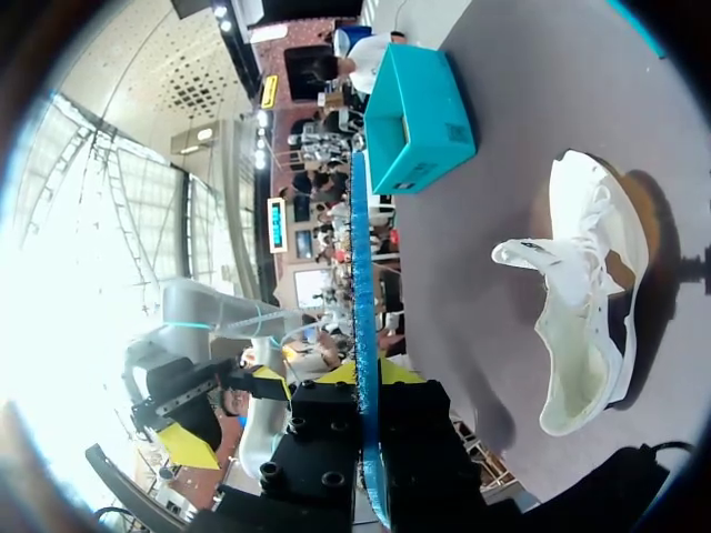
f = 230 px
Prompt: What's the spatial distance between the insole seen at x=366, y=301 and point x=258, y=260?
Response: 7.56 meters

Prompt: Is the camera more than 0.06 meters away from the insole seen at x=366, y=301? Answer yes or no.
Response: yes

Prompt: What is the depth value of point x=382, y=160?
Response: 0.71 meters

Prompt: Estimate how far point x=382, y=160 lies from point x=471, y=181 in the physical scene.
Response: 0.38 meters

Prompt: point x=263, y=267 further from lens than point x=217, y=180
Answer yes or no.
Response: yes

